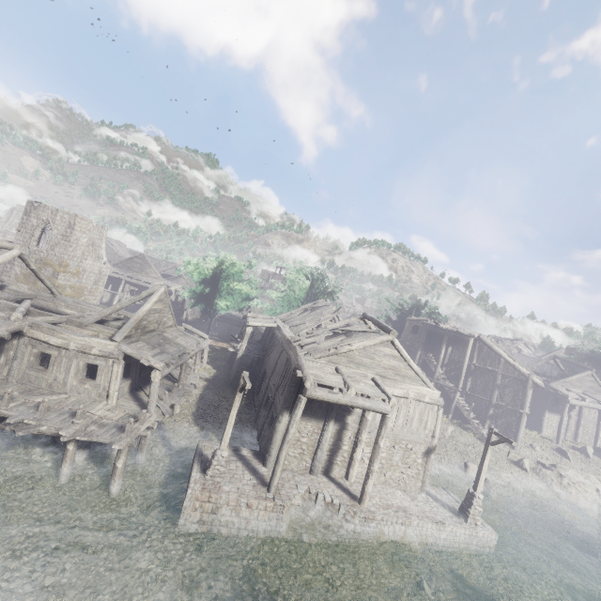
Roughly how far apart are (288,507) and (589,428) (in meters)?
39.5

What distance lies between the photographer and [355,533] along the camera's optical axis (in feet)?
45.4

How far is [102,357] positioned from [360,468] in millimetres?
15033

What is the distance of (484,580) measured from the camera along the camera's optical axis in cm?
1343

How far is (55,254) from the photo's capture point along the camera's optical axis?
2888 centimetres

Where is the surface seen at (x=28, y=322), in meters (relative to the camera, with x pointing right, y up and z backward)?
(-13.59, -1.10, -15.02)

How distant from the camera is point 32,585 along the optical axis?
887 centimetres

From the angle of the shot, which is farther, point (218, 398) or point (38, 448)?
point (218, 398)

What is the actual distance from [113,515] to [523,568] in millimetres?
19223

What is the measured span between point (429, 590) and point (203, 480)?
10223 mm

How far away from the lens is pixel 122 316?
74.9 ft

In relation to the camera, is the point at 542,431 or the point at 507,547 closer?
the point at 507,547

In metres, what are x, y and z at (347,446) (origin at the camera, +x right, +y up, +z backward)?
(2.64, -8.13, -16.73)

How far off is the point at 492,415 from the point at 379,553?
21286 mm

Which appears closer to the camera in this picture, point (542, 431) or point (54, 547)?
point (54, 547)

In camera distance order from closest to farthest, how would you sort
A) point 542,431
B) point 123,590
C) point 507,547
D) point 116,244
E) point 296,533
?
1. point 123,590
2. point 296,533
3. point 507,547
4. point 542,431
5. point 116,244

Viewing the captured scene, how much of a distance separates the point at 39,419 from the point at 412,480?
19196mm

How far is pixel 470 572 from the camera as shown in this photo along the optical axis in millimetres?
13711

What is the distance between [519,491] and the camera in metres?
21.7

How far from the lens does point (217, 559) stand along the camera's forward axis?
36.7 feet

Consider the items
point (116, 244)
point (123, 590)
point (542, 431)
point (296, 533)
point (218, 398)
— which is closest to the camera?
point (123, 590)

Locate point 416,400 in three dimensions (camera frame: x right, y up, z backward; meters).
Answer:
(6.81, -5.87, -17.64)

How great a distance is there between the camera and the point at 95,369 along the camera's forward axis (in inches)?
693
